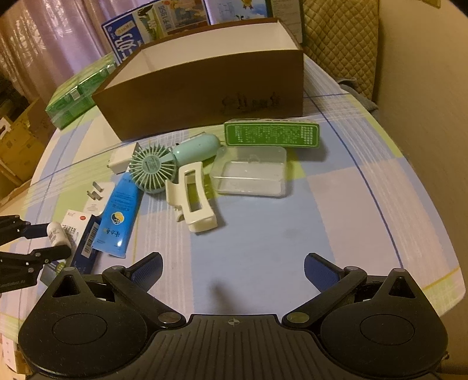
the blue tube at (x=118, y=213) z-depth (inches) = 10.4
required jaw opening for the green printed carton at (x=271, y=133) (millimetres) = 32
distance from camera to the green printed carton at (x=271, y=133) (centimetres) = 24.8
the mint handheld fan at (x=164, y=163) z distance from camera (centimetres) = 26.5
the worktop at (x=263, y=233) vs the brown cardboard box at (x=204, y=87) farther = brown cardboard box
